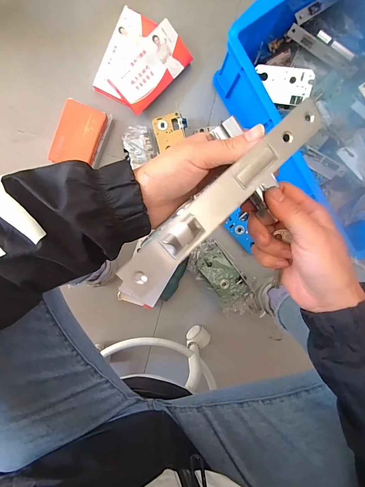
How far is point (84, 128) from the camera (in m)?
0.552
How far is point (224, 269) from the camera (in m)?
0.621
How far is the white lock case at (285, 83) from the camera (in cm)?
55.3
